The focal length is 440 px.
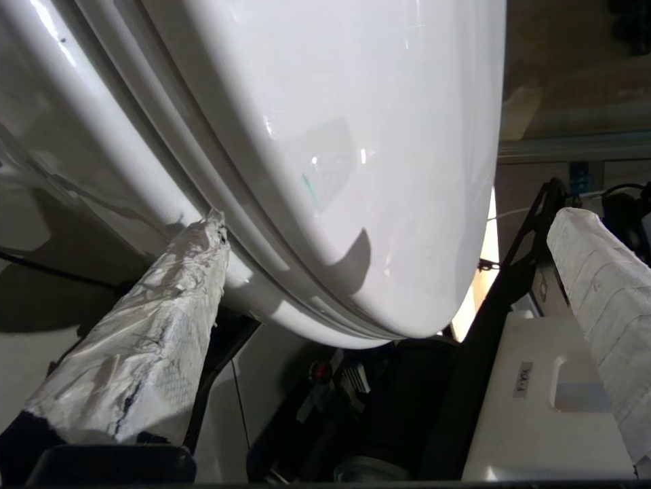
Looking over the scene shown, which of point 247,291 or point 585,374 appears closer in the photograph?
point 247,291

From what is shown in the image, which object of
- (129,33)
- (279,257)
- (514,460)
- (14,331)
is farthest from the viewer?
(14,331)

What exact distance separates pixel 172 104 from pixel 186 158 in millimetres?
15

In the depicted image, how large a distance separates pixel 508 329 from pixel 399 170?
287 mm

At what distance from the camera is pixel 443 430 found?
0.35 meters

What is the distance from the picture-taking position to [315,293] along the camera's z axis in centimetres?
16.6

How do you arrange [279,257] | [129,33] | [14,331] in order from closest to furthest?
[129,33] < [279,257] < [14,331]

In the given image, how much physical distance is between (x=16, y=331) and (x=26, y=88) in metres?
0.43

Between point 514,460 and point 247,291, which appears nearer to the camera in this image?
point 247,291

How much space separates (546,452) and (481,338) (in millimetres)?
134

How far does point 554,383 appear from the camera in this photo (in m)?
0.34

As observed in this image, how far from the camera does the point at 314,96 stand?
132 mm

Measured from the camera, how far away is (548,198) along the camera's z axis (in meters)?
0.56

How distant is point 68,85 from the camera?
0.11 meters

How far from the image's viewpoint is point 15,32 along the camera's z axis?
100mm

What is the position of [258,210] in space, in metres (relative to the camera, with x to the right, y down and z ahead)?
(-0.020, -0.010, 0.134)

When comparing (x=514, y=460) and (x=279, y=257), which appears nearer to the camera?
(x=279, y=257)

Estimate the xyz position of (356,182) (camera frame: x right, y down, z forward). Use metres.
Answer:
(0.011, -0.022, 0.159)

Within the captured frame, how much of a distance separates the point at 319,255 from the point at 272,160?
4.1 cm

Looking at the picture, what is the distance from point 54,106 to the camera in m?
0.11

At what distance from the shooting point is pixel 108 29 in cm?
10.1

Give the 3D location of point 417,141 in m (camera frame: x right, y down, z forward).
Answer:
(0.043, -0.048, 0.205)

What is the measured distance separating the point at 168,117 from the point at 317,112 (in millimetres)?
43
